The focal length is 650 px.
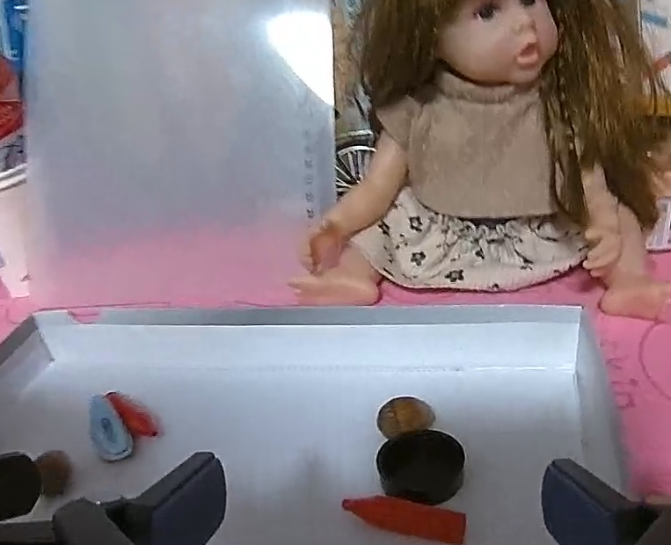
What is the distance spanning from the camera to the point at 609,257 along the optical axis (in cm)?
30.1

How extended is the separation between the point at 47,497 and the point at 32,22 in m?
0.345

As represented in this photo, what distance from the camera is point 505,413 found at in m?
0.271

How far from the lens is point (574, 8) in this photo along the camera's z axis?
327 mm

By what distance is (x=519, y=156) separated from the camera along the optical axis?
0.355m

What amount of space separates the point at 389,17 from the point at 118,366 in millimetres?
239

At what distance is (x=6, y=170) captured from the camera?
1.399 ft

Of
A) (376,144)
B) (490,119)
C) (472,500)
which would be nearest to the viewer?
(472,500)

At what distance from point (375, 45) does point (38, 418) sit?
0.274 metres

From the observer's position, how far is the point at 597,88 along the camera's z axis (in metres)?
0.337

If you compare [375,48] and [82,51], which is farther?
[82,51]

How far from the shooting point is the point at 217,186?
420mm

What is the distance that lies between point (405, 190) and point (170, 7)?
206 millimetres

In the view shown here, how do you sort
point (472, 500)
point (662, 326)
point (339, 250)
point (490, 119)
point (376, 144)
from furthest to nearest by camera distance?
point (376, 144)
point (339, 250)
point (490, 119)
point (662, 326)
point (472, 500)

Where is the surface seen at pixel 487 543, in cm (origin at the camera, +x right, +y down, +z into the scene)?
(5.2, 9.5, 21.2)

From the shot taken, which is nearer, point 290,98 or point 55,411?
point 55,411

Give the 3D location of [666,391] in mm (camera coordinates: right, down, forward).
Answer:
(151, 54, 270)

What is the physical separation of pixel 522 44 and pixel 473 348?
158mm

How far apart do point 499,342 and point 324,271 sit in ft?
0.405

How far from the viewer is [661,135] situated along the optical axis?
1.178 feet

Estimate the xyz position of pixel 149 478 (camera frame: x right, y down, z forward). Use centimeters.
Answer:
(-8.2, 8.7, 26.5)

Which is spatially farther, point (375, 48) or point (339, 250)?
point (339, 250)

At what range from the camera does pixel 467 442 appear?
259mm
